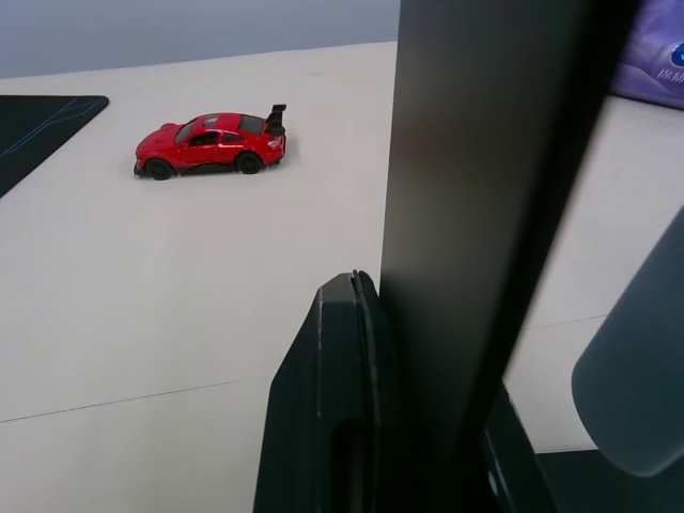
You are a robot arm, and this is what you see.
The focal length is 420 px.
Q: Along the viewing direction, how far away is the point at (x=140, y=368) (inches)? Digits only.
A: 6.6
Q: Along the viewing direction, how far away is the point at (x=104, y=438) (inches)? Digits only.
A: 5.8
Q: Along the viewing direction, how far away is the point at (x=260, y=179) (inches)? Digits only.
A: 10.8
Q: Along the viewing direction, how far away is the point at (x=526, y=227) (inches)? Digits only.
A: 1.5
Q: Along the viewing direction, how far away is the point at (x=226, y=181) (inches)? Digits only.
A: 10.9
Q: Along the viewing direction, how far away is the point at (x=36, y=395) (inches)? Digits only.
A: 6.3
